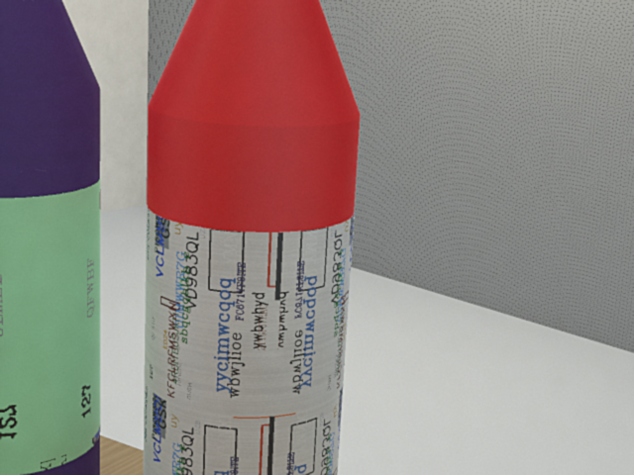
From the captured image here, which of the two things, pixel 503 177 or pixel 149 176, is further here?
pixel 503 177

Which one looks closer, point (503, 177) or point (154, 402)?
point (154, 402)

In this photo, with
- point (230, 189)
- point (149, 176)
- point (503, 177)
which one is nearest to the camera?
point (230, 189)

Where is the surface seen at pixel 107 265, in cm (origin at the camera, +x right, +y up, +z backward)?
(-66.2, -8.9, -331.5)

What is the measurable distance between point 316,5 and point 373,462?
72.02 inches

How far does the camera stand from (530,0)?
112.07 inches

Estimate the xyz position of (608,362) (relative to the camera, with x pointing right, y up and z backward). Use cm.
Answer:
(75.7, -32.5, -272.1)

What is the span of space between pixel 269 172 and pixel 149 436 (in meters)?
0.116

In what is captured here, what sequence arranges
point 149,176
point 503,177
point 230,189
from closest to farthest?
point 230,189, point 149,176, point 503,177

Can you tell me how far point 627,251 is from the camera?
108.91 inches

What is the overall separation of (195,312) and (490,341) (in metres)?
2.530

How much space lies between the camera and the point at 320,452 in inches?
15.21

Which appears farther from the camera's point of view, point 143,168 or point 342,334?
point 143,168

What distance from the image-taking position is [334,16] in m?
3.328

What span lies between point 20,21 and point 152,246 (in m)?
0.094

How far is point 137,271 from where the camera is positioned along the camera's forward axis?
3.271m

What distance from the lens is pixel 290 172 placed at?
347 mm

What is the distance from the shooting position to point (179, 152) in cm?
35.1

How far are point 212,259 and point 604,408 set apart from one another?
7.314 ft

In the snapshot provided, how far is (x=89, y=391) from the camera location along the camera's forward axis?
424mm

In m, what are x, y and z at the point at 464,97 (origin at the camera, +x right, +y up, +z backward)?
(0.427, 0.406, -3.041)

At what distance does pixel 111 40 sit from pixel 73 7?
200 millimetres

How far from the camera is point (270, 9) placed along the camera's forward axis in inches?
13.65
